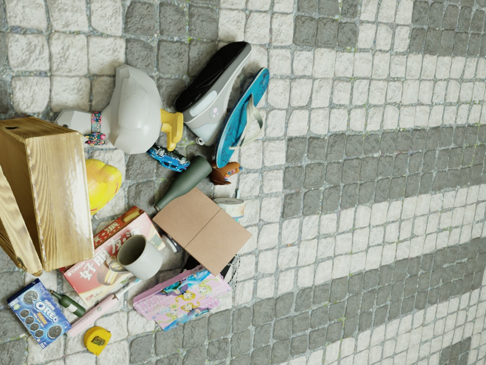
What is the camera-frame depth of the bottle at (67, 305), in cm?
108.6
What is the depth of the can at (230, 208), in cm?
122.7
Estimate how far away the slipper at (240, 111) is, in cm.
117.1
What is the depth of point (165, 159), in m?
1.10
